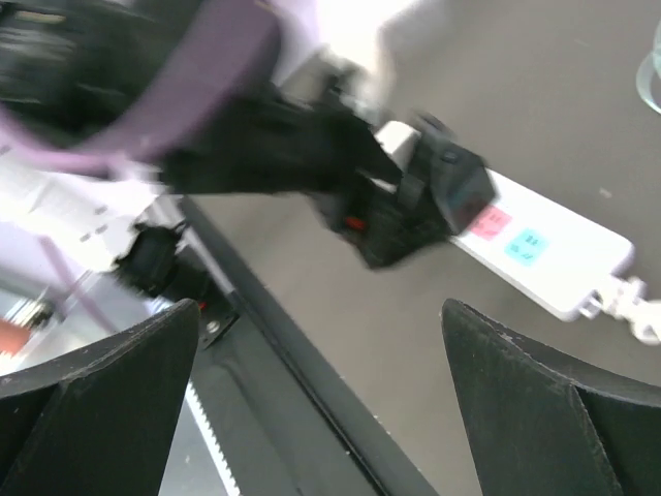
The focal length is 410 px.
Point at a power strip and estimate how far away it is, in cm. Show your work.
Pixel: (556, 255)
Opposite edges: (478, 218), (602, 284)
Apparent span = √((602 − 478)² + (284 − 218)²) = 140 px
Real span ≈ 11.7 cm
Distance = focal length × real span / apparent span = 410 × 11.7 / 140 = 34.3 cm
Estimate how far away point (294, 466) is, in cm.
39.5
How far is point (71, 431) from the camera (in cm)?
7.4
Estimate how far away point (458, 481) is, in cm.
32.4
